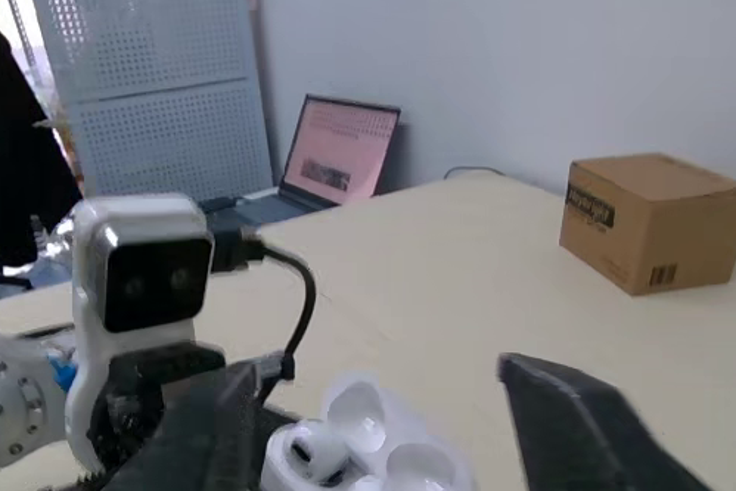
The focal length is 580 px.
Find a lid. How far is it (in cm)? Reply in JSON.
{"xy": [425, 471], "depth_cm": 14.0}
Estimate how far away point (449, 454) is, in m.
0.139
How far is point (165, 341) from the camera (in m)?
0.239
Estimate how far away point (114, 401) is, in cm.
21.7
